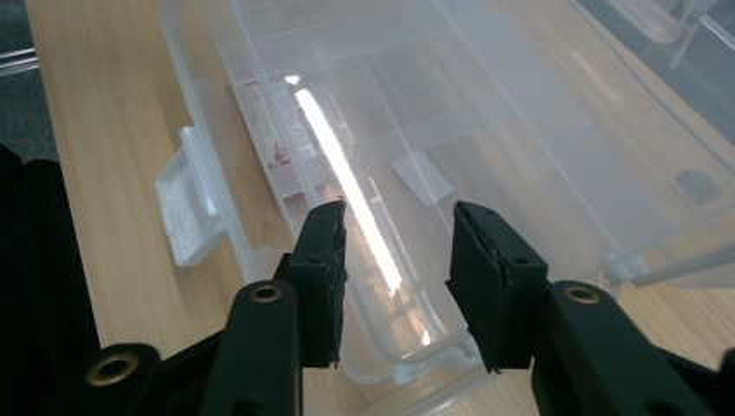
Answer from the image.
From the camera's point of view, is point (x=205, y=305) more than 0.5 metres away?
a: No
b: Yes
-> a
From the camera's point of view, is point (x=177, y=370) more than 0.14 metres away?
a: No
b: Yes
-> a
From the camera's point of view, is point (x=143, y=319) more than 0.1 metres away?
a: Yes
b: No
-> a
